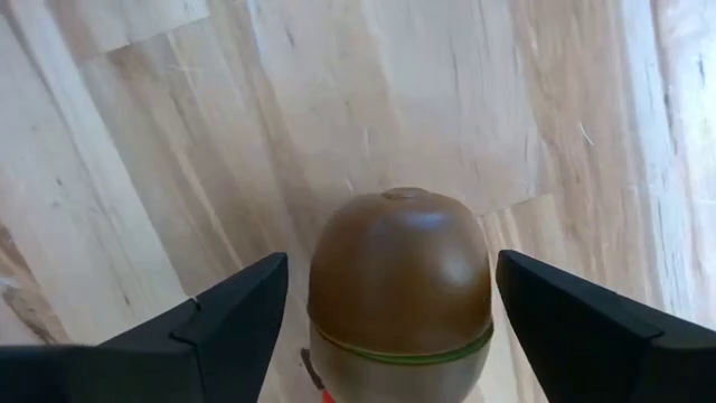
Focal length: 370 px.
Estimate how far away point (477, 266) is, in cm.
9.2
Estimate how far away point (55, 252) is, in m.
0.121
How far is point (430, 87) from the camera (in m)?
0.117
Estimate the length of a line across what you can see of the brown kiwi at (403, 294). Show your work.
Real size: about 4.8 cm
Edge pixels: (309, 294), (490, 294)
Size in pixels = 490 - 309 = 181 px
